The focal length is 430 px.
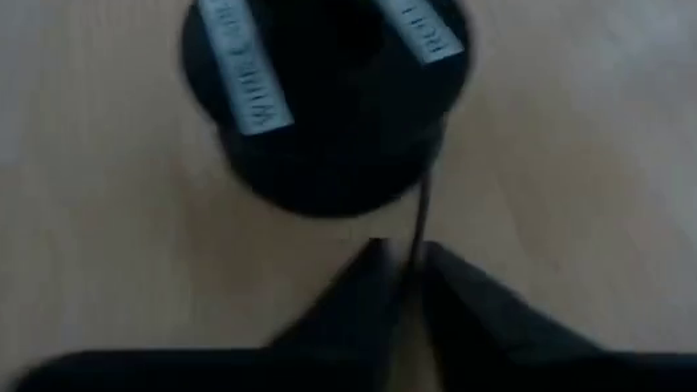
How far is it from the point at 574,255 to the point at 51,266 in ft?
0.43

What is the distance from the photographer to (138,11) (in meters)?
0.14

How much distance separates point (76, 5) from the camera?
0.14m

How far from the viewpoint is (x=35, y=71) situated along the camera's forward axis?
128 millimetres

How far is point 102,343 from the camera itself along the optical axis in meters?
0.10

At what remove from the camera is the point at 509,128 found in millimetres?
123

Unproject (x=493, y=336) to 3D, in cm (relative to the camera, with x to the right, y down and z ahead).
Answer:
(2.1, 2.0, 6.1)

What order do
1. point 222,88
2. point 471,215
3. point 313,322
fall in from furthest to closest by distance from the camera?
point 471,215
point 222,88
point 313,322

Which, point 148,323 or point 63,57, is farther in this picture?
point 63,57

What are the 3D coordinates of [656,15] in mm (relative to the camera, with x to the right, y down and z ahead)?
(105, -61, 141)

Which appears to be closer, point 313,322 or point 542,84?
point 313,322

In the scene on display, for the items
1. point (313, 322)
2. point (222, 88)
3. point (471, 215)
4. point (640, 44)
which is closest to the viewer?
point (313, 322)

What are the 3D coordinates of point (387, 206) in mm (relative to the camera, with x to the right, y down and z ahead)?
(10, 3, 114)

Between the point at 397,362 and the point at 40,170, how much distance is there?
0.10 metres

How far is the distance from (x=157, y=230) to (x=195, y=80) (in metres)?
0.04

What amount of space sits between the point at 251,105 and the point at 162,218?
4.3cm

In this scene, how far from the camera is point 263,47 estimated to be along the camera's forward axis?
95 millimetres

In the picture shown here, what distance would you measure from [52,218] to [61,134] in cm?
2.5

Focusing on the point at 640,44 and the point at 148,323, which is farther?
the point at 640,44

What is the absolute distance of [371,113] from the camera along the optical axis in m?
0.09

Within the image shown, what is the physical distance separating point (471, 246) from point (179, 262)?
0.239 feet

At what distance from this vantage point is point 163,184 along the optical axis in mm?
115

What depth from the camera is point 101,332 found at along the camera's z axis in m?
0.10
